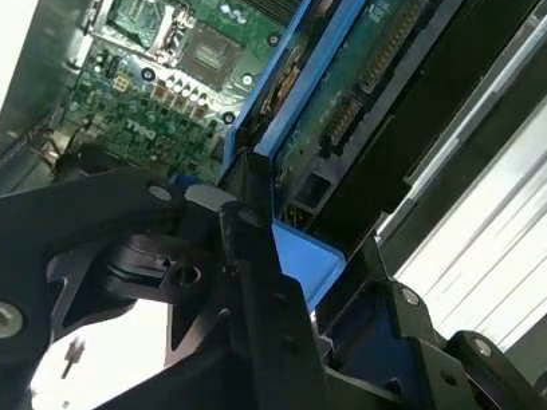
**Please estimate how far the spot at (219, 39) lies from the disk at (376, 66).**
33.2 cm

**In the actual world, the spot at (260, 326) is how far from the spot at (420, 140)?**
6.4 cm

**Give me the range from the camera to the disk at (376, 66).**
11.8 cm

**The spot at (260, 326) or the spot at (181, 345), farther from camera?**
The spot at (181, 345)

